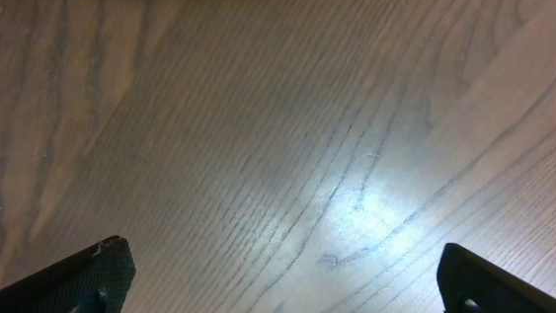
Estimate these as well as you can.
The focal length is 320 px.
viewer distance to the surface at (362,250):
24.7 cm.
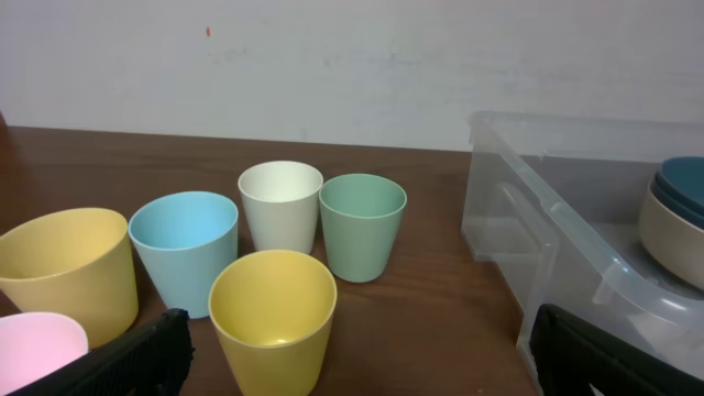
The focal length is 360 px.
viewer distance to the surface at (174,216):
29.3 cm.
